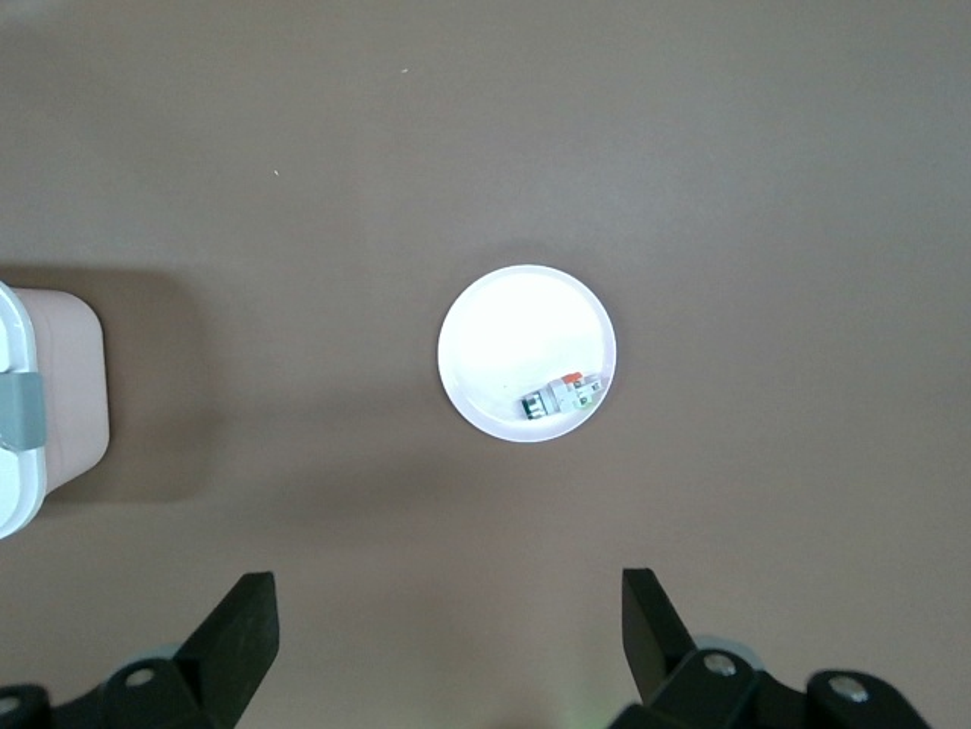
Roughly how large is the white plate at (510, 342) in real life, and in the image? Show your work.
Physical size ≈ 18.5 cm
Edges: (437, 353), (615, 353)
Size in pixels = 615 − 437 = 178 px
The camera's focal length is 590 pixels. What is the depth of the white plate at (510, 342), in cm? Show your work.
Distance = focal length × physical size / size in pixels = 590 × 18.5 / 178 = 61.3 cm
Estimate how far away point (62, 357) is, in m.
0.540
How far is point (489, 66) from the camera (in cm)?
58.7
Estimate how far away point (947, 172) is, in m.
0.595
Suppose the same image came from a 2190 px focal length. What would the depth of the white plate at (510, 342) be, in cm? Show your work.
Distance = focal length × physical size / size in pixels = 2190 × 18.5 / 178 = 227.6 cm
